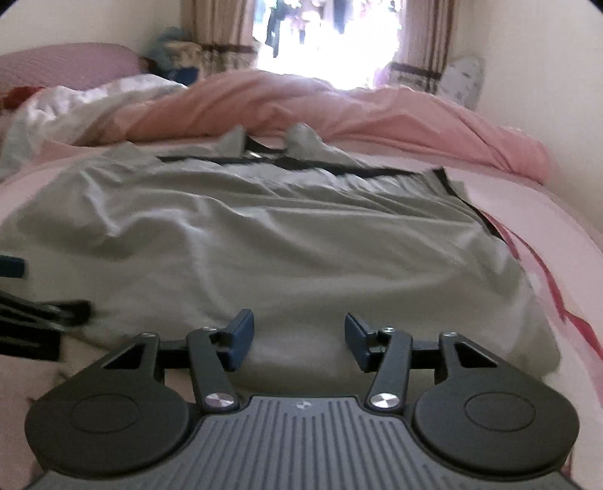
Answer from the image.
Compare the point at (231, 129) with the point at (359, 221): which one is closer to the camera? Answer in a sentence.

From the camera's viewpoint, the closer of the point at (231, 129) and the point at (359, 221) is the point at (359, 221).

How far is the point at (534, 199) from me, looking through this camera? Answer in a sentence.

The camera sees the point at (534, 199) at a depth of 456 mm.

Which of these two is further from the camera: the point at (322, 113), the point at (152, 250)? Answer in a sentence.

Out of the point at (322, 113) and the point at (152, 250), the one further from the camera is the point at (322, 113).

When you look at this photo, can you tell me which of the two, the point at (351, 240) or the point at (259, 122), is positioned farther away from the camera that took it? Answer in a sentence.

Of the point at (351, 240) and the point at (259, 122), the one sitting further away is the point at (259, 122).

